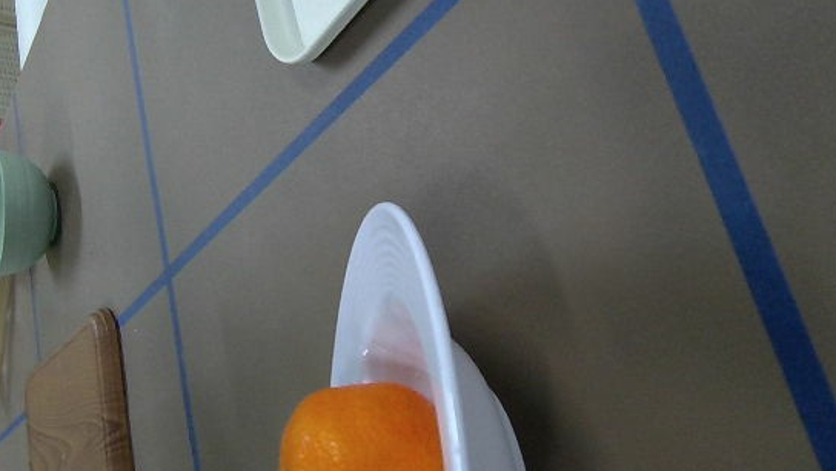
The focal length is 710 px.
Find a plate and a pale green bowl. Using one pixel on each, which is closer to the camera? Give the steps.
Plate: at (394, 334), depth: about 26.3 cm
Pale green bowl: at (19, 200), depth: about 70.6 cm
Compare the depths: 26.3 < 70.6
Closer: plate
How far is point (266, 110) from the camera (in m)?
0.407
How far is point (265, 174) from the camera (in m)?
0.407
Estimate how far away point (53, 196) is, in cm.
74.8
